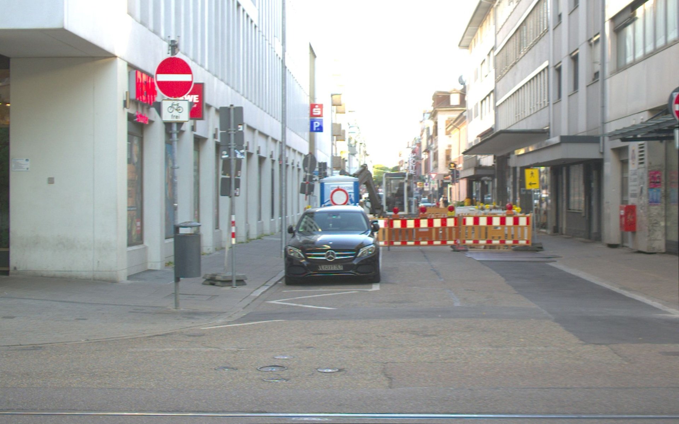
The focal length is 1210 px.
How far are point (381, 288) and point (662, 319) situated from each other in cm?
629

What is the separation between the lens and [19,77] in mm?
20646

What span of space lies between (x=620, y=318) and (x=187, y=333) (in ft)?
18.9

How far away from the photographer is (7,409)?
28.8 ft

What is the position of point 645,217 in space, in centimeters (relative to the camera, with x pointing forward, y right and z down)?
(3213, 818, 27)

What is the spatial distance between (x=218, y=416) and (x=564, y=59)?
41603 mm

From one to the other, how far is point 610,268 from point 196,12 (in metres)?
11.2

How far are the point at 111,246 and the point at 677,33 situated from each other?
52.0ft

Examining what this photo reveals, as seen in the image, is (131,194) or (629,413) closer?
(629,413)

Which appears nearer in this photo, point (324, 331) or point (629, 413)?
point (629, 413)

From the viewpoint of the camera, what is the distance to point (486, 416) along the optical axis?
8.62 meters

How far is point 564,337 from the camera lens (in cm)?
1366

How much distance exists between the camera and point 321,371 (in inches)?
436

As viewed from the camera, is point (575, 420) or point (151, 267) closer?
point (575, 420)

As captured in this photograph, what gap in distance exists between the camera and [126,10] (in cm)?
2049

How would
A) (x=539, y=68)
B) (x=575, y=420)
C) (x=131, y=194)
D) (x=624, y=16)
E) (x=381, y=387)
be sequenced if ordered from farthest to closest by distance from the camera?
(x=539, y=68) → (x=624, y=16) → (x=131, y=194) → (x=381, y=387) → (x=575, y=420)

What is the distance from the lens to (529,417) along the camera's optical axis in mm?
8553

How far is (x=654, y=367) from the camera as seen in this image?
1113 cm

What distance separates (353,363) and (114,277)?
1004 cm

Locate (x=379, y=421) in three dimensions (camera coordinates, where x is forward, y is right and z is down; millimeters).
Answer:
(8390, 290, 1472)

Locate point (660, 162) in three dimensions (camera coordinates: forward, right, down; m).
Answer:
(30.84, 8.24, -1.15)

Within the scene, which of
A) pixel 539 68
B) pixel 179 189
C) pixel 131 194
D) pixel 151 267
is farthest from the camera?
pixel 539 68

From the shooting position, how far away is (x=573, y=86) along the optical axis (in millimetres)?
45506
